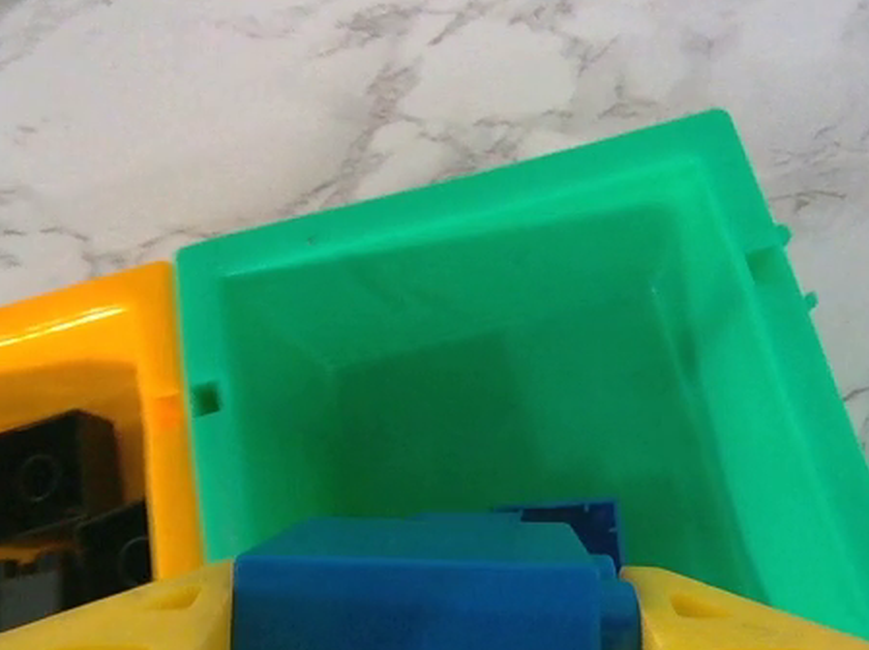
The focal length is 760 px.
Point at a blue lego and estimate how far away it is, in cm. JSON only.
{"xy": [417, 645], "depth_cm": 8.3}
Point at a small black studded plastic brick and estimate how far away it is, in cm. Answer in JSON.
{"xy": [51, 471], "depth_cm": 21.2}
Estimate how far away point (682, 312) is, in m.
0.194
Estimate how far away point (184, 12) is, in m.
0.290
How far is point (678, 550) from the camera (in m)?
0.199
